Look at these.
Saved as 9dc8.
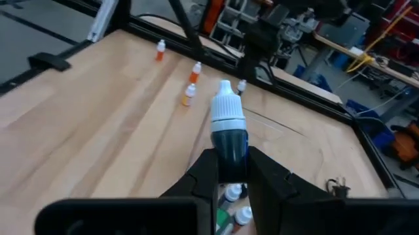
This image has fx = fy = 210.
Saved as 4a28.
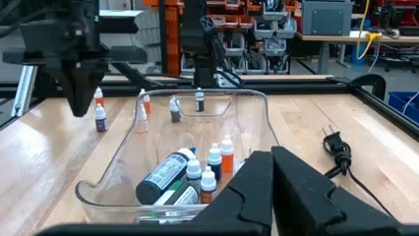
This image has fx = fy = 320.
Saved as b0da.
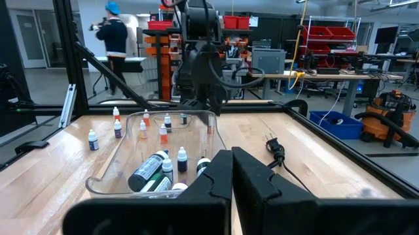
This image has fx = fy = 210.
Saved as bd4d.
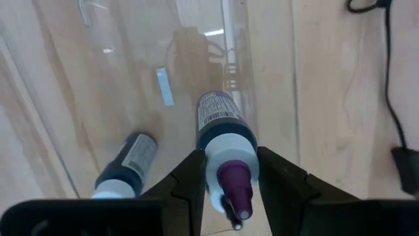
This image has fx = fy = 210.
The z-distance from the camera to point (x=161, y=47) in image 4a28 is 2.575 m.
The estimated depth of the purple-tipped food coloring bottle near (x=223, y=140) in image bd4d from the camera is 0.097 m.
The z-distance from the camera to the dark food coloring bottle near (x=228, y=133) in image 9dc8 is 0.097 m.
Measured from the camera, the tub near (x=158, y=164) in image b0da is 0.371 m away.
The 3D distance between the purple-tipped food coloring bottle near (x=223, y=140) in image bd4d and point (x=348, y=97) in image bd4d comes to 0.190 m.
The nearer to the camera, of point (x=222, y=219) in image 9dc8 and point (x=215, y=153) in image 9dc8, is point (x=215, y=153) in image 9dc8.
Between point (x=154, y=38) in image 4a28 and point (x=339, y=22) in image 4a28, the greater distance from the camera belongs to point (x=154, y=38) in image 4a28.
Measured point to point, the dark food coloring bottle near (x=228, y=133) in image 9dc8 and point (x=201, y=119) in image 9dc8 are 0.308 m apart.
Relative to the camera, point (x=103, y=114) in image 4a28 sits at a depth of 0.571 m.
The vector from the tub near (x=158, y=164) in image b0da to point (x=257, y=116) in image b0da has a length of 0.445 m.
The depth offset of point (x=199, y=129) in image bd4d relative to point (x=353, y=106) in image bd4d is -0.105 m.
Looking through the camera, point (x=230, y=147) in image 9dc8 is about 0.096 m away.
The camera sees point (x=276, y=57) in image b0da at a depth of 2.226 m.
